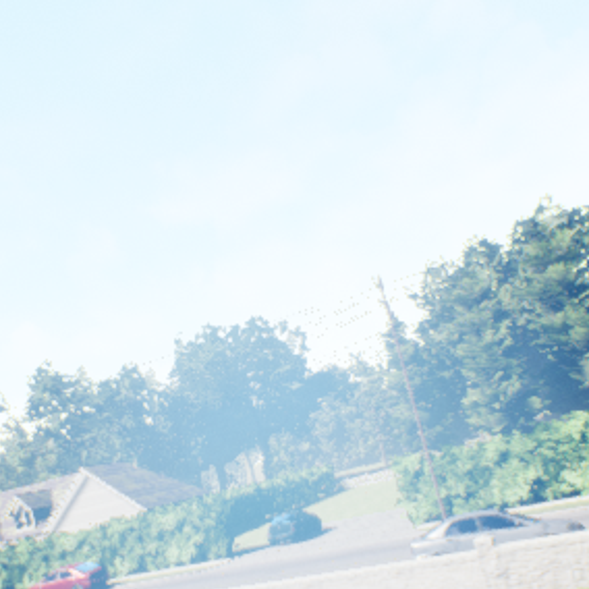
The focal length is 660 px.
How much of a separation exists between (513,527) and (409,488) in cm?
1374

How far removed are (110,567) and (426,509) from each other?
19.2 metres

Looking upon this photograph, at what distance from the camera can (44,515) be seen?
175 feet

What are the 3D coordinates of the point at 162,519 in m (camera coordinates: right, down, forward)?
(-7.75, 13.30, 36.88)

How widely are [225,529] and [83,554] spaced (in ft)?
31.6

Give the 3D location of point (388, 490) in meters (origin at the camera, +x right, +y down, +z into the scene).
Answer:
(8.42, 18.38, 60.22)

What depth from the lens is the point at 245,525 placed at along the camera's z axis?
5463 centimetres

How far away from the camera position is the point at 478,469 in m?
31.9

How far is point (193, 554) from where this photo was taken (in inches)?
1407

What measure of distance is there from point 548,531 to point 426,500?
13.7m

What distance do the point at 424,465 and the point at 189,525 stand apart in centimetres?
1368

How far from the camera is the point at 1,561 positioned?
40585mm

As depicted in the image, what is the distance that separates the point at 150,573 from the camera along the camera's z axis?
35.7m

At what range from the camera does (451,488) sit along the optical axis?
3200 cm

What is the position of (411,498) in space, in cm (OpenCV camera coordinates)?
(566, 1033, 3254)

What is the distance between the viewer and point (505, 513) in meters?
19.5

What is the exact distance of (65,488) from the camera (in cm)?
5577

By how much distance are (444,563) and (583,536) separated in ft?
10.6
